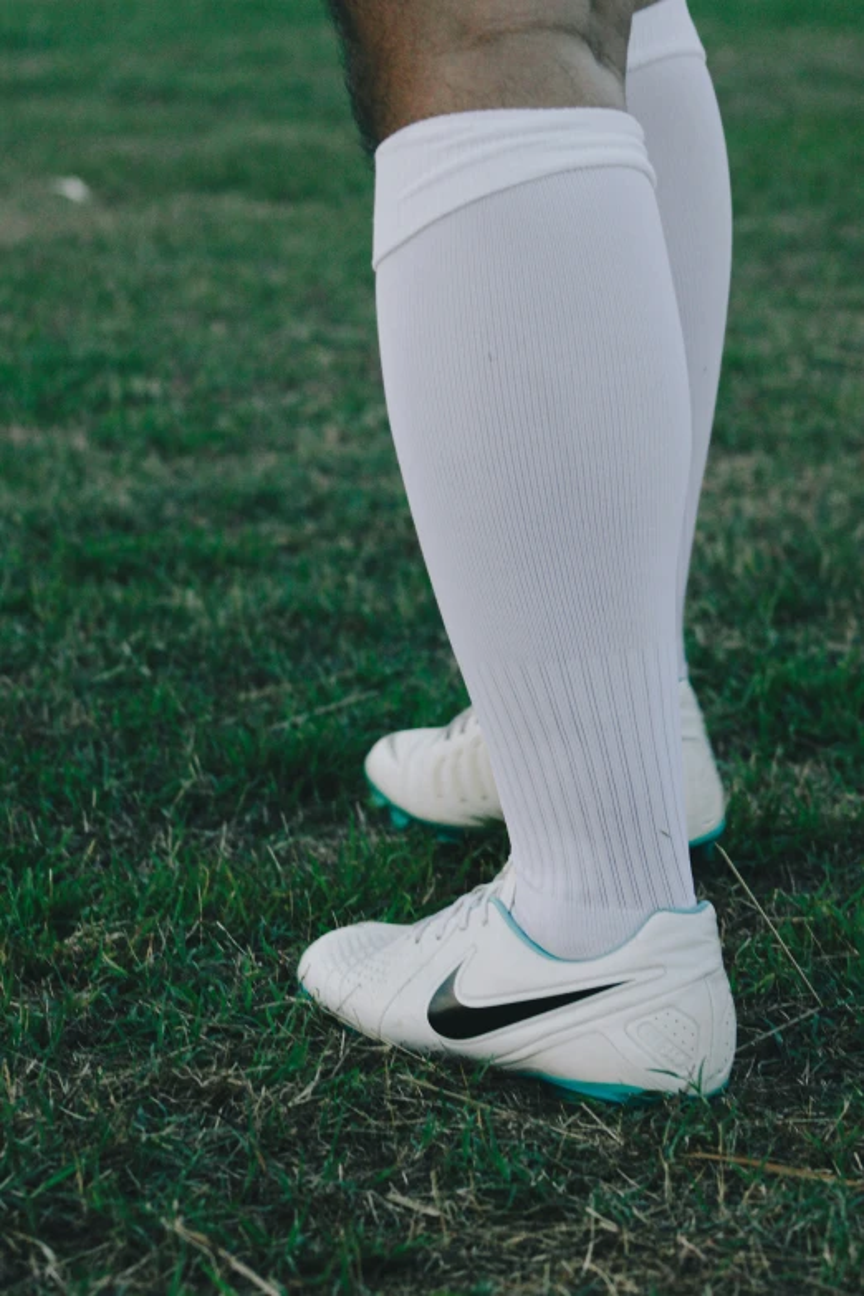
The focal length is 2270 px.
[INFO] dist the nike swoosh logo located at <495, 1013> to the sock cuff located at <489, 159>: 0.41 m
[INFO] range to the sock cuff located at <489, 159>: 1.01 m
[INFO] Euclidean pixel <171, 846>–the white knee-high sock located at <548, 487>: 0.42 m
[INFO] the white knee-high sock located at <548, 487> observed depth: 1.03 m
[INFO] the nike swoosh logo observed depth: 1.11 m
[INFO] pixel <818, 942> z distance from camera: 1.23 m
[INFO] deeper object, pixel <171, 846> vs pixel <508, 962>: pixel <171, 846>
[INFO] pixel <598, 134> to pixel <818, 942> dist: 0.46 m
